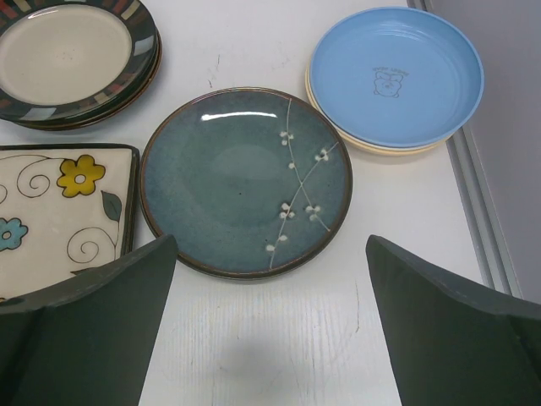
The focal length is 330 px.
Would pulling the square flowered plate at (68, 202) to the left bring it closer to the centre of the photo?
no
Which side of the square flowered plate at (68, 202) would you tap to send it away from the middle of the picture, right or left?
right
